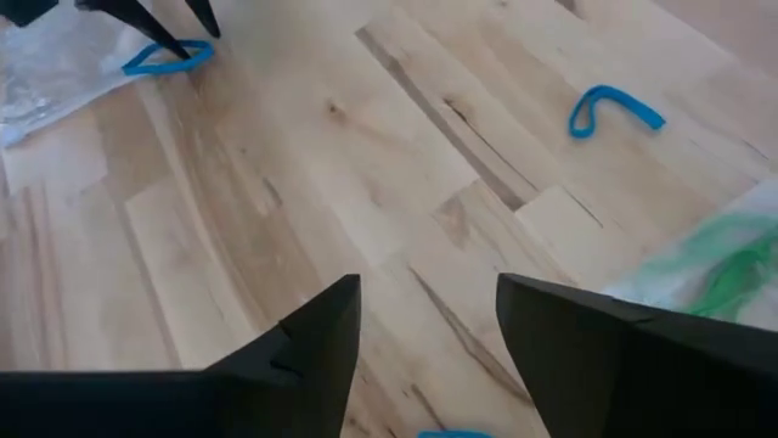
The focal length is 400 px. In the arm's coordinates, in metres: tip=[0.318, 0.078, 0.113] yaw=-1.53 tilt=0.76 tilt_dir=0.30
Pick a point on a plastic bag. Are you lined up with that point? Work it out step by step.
Plastic bag: pixel (709, 279)
Spot straight below the gripper: (462, 332)
Error right in the image ≈ 0.127 m
Error up in the image ≈ 0.023 m
Image right, in the arm's axes = (cos(yaw), sin(yaw)) = (cos(-1.53), sin(-1.53)) = (0.041, -0.999)
Image up, in the arm's axes = (-sin(yaw), cos(yaw)) = (0.999, 0.041)
Move = error right × image right + error up × image up = 0.127 × (0.041, -0.999) + 0.023 × (0.999, 0.041) = (0.028, -0.126) m
Goal = tip + move = (0.318, 0.078) + (0.028, -0.126) = (0.346, -0.048) m
Distance to move = √(0.028² + (-0.126)²) = 0.129 m
Lined up (within 0.02 m)? 0.129 ≥ 0.02, so no
